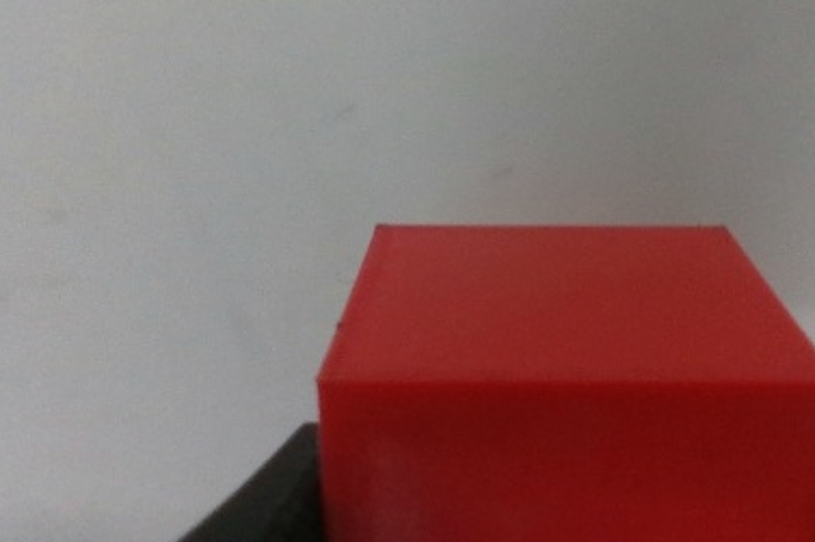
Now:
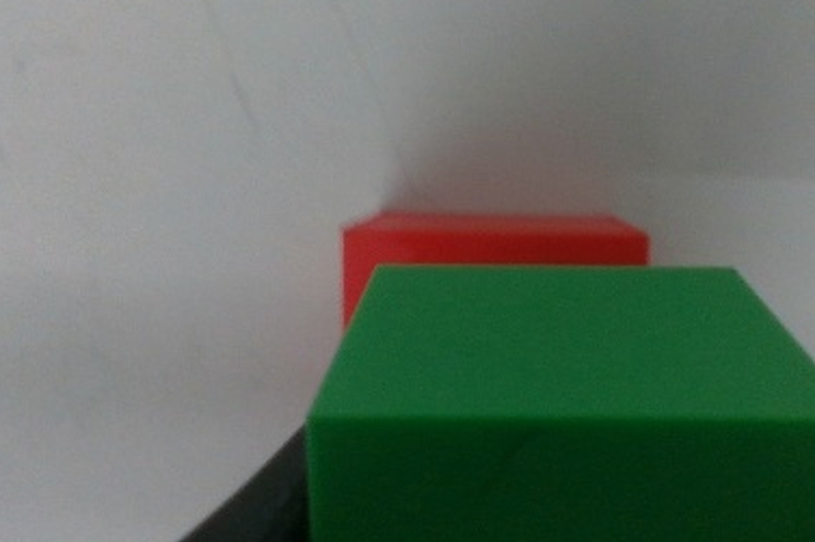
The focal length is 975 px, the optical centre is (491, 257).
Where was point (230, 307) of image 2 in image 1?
out of view
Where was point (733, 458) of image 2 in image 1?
moved
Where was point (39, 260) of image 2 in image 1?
[34, 494]
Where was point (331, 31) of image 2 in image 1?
[329, 254]
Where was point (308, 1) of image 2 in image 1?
[302, 223]
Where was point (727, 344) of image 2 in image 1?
on the gripper
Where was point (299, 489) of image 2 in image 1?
on the gripper
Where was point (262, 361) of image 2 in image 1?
out of view
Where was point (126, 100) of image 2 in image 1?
[114, 331]
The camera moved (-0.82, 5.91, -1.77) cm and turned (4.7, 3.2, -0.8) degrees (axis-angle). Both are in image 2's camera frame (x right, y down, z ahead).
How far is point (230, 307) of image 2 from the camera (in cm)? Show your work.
Same point in image 1: out of view, so can't triangulate
Estimated depth ≈ 20.0 cm
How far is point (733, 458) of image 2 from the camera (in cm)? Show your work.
Same point in image 1: it moved, so can't triangulate
Estimated depth ≈ 9.7 cm
